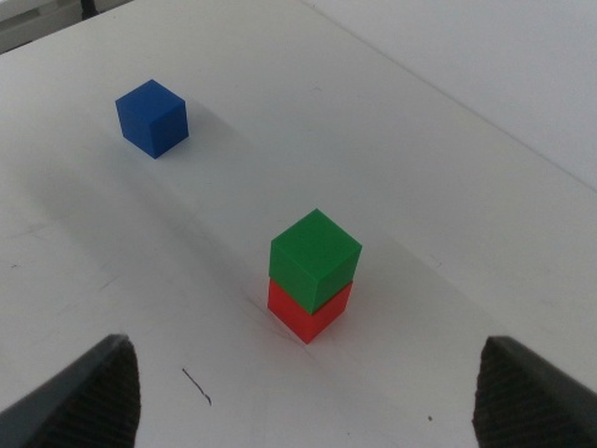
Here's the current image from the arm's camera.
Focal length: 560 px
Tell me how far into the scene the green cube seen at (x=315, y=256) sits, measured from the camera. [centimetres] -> 41.4 cm
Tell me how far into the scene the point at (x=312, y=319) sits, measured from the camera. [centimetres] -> 45.5 cm
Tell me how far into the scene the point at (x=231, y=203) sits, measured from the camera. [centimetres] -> 56.8 cm
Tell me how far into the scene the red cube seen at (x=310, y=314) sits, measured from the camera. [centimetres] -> 44.7 cm
